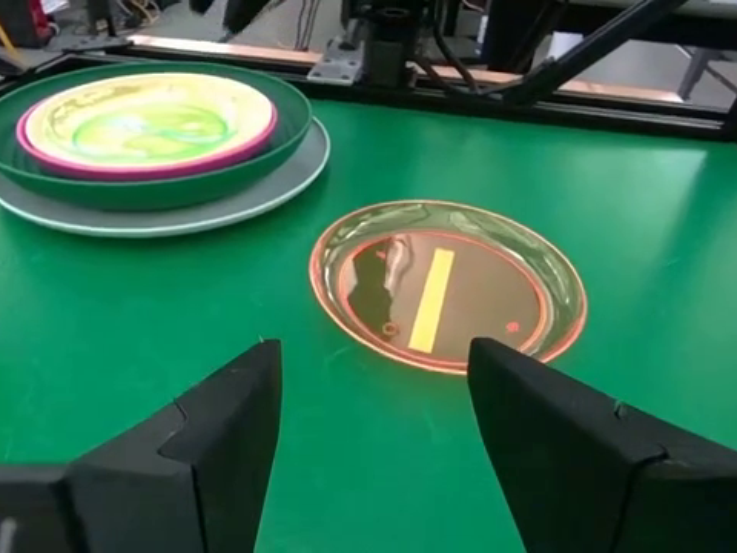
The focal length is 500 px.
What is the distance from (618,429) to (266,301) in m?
0.23

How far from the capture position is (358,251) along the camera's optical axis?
1.036 ft

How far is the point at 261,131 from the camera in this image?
0.37 metres

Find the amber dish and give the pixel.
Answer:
(450, 288)

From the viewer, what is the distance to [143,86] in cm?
42.1

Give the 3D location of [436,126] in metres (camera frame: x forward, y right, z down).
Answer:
(0.498, 0.066, -0.147)

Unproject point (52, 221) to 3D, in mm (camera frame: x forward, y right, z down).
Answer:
(289, -193, -33)

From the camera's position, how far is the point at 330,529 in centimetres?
18.1

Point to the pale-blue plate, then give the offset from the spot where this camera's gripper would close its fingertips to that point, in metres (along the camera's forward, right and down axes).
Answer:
[292, 166], offset (0.264, -0.059, -0.103)

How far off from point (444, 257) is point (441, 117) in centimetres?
24.8

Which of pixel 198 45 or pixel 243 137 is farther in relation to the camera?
pixel 198 45

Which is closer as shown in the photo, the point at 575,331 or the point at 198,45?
the point at 575,331

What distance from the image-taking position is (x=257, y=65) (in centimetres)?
57.7

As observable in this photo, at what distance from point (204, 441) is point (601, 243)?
34.5 centimetres

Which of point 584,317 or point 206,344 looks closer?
point 206,344

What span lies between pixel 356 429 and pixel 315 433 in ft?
0.06

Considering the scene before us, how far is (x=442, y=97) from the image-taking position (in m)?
0.52

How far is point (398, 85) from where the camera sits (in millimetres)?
536

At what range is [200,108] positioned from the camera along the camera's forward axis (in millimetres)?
401
